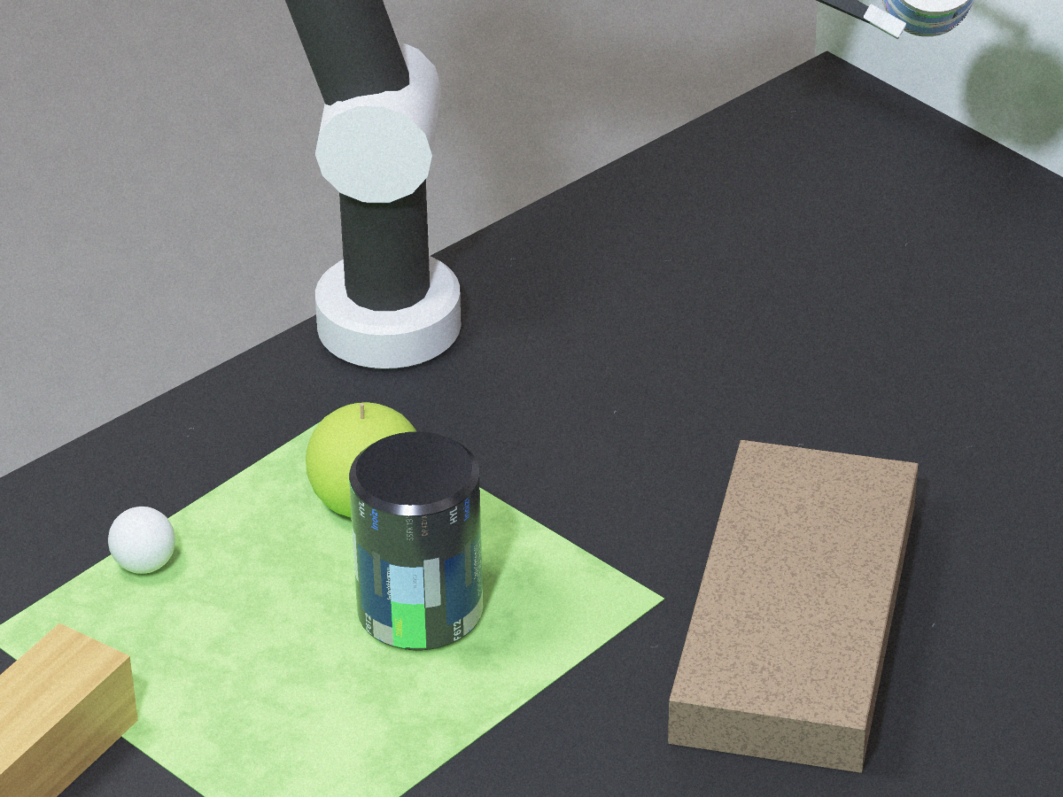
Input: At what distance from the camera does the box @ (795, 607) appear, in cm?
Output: Looks like 175 centimeters.
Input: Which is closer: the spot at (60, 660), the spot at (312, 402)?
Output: It looks like the spot at (60, 660) is nearer.
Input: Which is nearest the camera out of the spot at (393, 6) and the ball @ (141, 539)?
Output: The ball @ (141, 539) is closest.
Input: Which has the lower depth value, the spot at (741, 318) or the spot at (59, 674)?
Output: That's the spot at (59, 674).
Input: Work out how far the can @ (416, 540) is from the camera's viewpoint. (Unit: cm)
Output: Around 171 centimeters.
